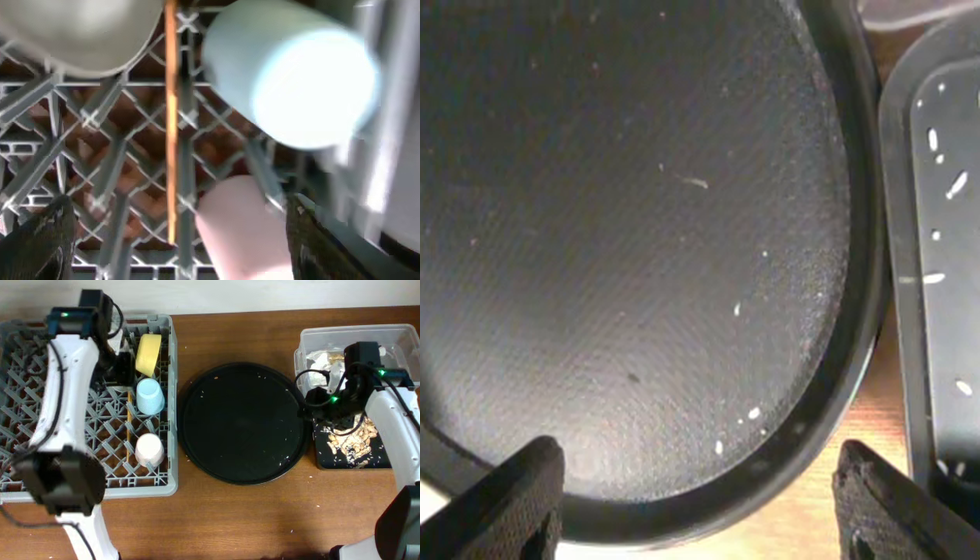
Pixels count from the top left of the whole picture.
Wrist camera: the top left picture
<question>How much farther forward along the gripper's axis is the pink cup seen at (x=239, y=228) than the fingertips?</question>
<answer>Approximately 0.094 metres.</answer>
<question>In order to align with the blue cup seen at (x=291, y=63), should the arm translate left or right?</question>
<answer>Right.</answer>
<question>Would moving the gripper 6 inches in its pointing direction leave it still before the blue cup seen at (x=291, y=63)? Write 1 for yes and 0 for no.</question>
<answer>0</answer>
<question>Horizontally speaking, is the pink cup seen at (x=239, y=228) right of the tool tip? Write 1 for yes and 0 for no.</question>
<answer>1</answer>
